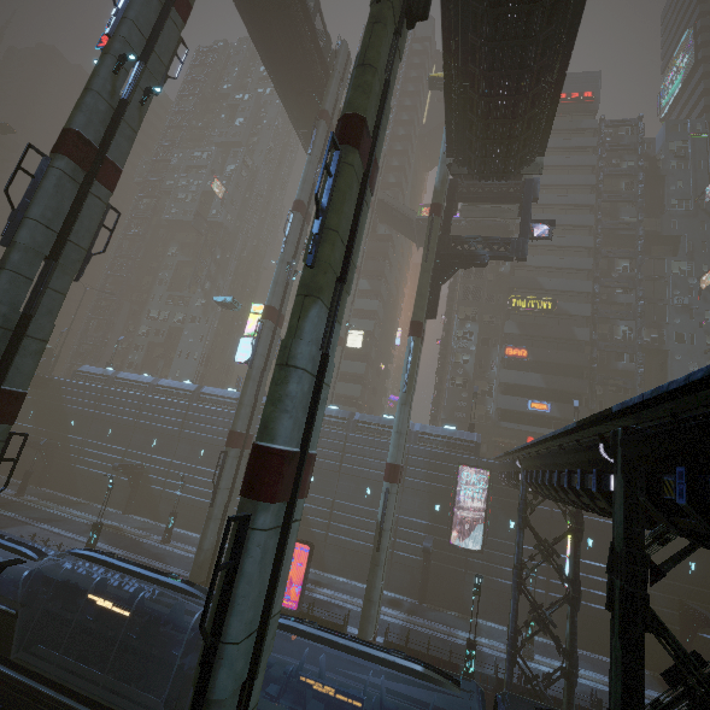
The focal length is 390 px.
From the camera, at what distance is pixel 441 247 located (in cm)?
2708

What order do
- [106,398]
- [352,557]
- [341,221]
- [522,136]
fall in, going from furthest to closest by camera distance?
[106,398] → [352,557] → [522,136] → [341,221]

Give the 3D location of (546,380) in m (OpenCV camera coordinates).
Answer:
(21.43, 2.79, 42.71)

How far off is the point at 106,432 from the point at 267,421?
44.4m

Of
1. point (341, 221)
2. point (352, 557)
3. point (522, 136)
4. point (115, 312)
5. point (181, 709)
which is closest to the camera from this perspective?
point (341, 221)

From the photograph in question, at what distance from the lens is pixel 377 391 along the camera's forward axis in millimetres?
59924

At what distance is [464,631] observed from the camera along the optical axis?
90.2 feet

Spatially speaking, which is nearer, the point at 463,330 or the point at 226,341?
the point at 463,330

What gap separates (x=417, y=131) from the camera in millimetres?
63596

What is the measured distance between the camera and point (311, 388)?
932 cm

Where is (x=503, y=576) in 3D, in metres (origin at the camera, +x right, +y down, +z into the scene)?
(11.68, 17.40, 30.56)

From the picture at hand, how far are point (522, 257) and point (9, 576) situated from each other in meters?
30.2

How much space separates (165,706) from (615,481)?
14.5 m

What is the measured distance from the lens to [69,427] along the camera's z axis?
45.5 m

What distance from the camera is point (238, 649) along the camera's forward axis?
754 cm

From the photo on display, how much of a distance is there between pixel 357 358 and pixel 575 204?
3405 centimetres

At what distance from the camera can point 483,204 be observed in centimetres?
3771

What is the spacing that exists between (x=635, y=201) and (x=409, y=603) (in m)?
52.1

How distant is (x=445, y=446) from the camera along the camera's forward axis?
1371 inches

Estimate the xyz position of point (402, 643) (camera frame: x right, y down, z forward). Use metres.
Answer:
(2.88, 17.47, 23.85)

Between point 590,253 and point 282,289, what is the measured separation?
4057 centimetres
